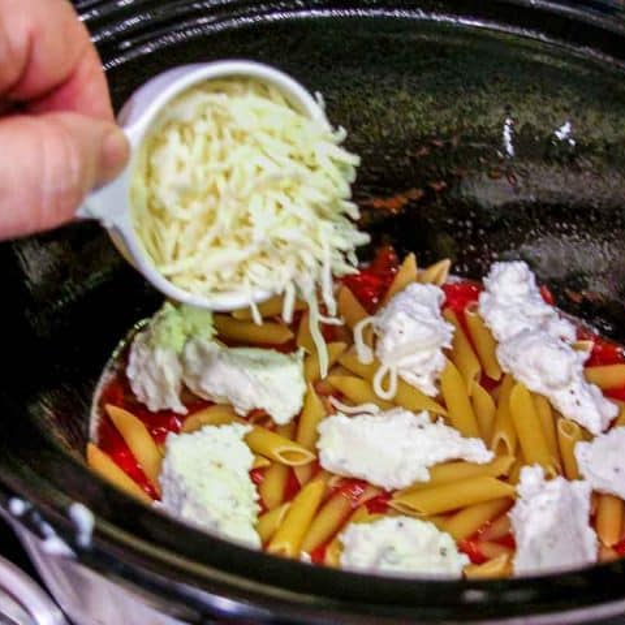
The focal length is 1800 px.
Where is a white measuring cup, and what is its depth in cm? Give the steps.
Position in the image: (137, 133)
Edges: (134, 266), (220, 63)
Apparent size = √((220 - 134)² + (266 - 63)²) = 220 px
True size ≈ 7.0 cm
Distance from the camera = focal length × true size / apparent size = 1800 × 7.0 / 220 = 57.3 cm
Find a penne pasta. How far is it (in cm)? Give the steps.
Position in the image: (451, 496)
Edges: (389, 505), (512, 486)
Apparent size = √((512 - 389)² + (505 - 486)²) = 124 px
True size ≈ 4.3 cm
Distance from the camera = focal length × true size / apparent size = 1800 × 4.3 / 124 = 62.4 cm
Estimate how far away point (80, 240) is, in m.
0.637
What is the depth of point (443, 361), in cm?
66.9
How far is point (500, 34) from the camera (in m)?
0.656
